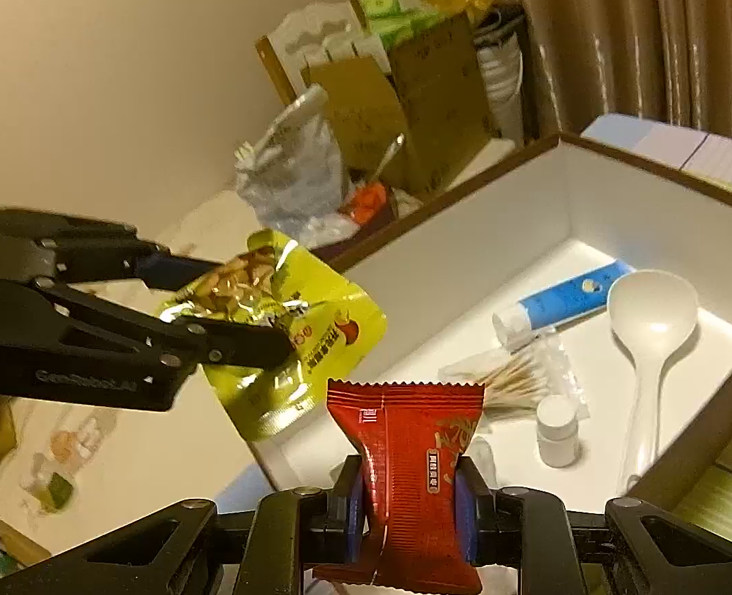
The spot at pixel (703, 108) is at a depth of 117.8 centimetres.
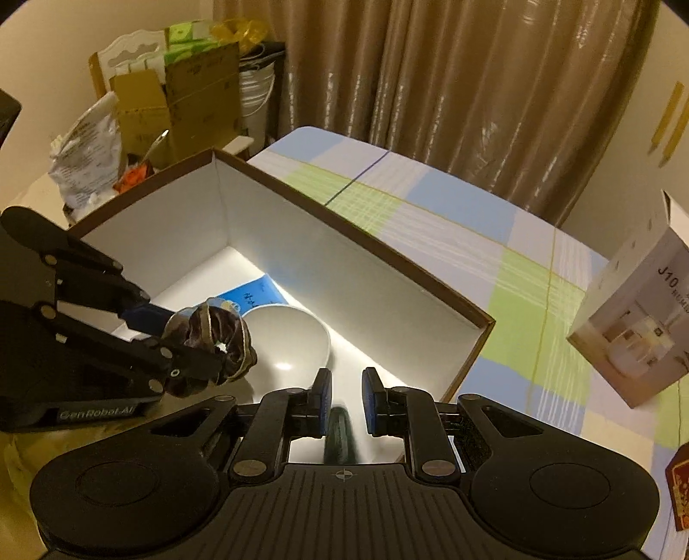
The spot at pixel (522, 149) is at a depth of 105.5 centimetres.
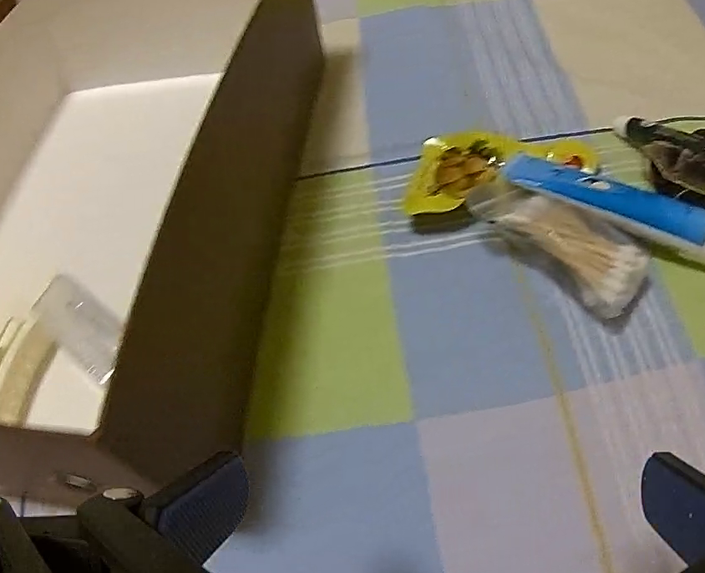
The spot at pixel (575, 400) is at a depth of 28.0 centimetres.
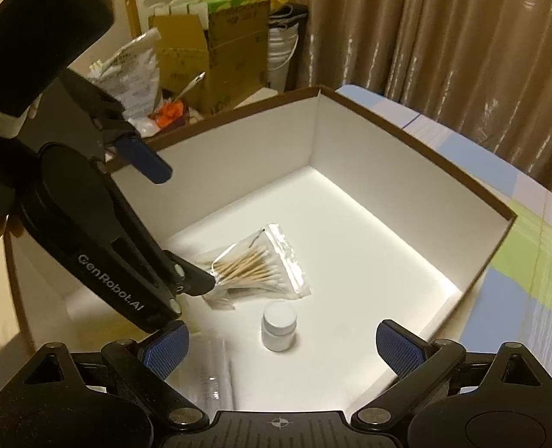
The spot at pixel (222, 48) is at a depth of 94.8 centimetres.
